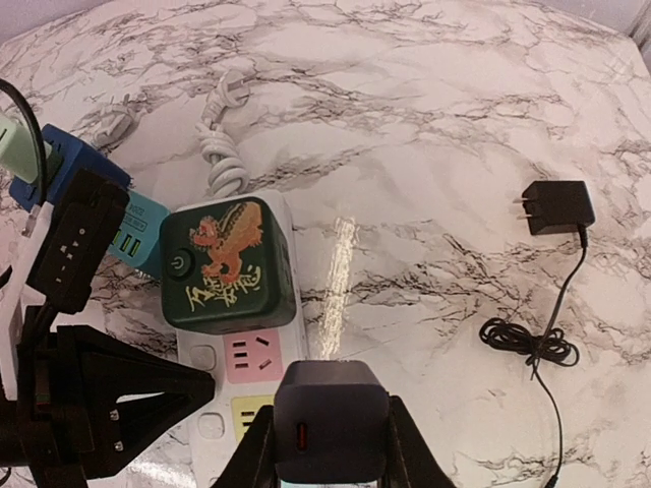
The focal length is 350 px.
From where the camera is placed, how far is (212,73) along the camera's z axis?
0.305 m

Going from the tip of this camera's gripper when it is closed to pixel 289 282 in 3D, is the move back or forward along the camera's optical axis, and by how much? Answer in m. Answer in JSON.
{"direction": "forward", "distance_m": 0.087}

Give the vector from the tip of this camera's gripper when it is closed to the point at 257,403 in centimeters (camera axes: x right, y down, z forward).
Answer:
(-3.5, 4.1, 9.2)

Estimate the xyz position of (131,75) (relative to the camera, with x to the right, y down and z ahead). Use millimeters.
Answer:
(-205, -183, 322)

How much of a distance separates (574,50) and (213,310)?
442mm

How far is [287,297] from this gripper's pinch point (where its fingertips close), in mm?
74

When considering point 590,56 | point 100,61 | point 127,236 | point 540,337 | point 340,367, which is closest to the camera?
point 340,367

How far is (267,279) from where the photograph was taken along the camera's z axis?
0.483 feet

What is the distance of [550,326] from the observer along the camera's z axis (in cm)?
18.4

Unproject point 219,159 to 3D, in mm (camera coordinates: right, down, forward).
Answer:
(-73, -61, 251)

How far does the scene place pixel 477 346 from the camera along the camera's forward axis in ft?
0.693

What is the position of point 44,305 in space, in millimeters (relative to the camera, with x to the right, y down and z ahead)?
(-116, 27, 117)

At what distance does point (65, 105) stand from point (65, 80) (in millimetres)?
54

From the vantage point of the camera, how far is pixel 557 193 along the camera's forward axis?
8.28 inches

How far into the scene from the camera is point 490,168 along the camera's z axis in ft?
0.816

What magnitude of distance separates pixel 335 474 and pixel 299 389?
0.025 meters

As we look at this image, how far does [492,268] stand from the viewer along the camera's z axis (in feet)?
0.739

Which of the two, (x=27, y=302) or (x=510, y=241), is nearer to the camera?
(x=510, y=241)

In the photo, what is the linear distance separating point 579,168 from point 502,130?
3.09 inches

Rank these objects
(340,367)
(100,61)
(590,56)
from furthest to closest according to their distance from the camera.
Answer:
1. (100,61)
2. (590,56)
3. (340,367)

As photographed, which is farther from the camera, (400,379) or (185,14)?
(185,14)

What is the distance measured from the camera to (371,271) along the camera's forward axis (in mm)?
234

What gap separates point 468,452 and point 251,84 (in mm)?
341

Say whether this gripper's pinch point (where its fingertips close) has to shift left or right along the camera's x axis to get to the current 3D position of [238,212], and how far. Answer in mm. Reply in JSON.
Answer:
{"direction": "left", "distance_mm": 37}

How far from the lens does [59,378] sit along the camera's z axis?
0.345 ft

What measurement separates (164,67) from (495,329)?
385 mm
